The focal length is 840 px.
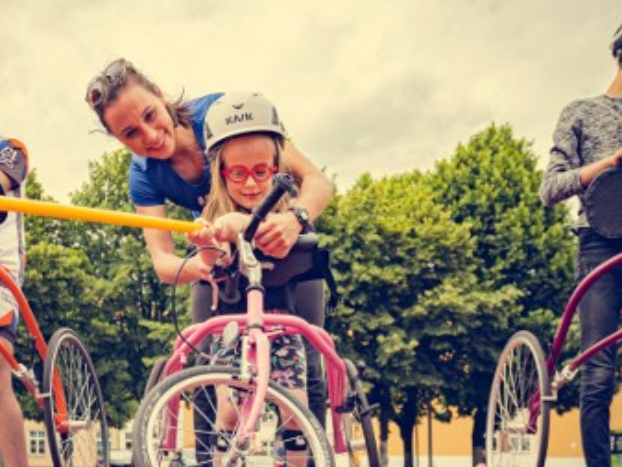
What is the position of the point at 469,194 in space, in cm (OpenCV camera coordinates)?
(542, -132, 2902)

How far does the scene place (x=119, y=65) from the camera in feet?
13.4

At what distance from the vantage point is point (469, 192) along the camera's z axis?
1144 inches

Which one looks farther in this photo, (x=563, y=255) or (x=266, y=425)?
(x=563, y=255)

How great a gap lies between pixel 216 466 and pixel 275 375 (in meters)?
0.72

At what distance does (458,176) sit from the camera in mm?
29721

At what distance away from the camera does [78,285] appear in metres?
25.7

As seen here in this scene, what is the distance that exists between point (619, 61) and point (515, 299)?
2301 centimetres

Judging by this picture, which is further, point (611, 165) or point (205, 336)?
point (611, 165)

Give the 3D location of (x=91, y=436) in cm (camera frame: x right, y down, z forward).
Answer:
(-153, 141, 576)

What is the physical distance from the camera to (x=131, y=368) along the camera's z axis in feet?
89.2

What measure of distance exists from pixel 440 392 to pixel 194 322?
23.8 m

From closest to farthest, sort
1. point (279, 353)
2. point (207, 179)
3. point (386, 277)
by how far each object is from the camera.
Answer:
point (279, 353)
point (207, 179)
point (386, 277)

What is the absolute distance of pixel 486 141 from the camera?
30694 mm

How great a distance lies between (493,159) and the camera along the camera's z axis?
29.5 metres

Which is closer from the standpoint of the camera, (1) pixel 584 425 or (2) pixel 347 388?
(2) pixel 347 388

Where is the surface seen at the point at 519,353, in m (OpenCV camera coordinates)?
(1.29, 0.75, 5.27)

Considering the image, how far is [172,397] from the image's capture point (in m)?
2.93

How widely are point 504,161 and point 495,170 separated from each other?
512 mm

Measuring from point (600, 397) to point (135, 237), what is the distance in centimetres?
2517

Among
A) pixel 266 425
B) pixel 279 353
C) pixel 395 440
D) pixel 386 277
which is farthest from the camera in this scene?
pixel 395 440

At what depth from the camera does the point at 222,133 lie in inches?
149

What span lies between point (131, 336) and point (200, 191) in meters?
23.7
